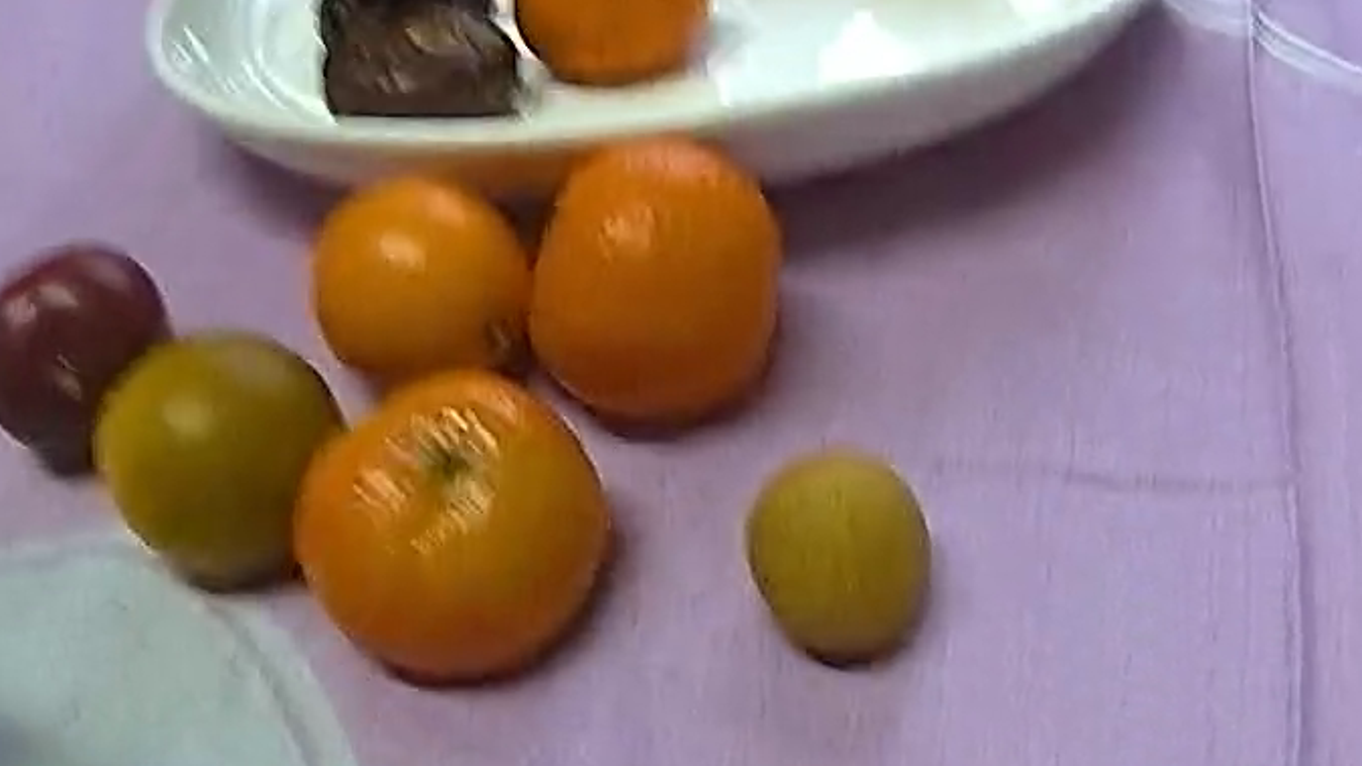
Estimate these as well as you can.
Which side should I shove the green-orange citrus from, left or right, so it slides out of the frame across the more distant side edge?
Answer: Left
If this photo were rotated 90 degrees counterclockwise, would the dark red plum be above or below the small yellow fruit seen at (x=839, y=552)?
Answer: Below
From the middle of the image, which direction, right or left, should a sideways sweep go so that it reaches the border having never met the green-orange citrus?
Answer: Right
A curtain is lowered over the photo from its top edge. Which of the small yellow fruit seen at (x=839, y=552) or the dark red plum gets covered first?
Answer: The dark red plum
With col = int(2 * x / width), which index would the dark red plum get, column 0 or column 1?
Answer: Column 0
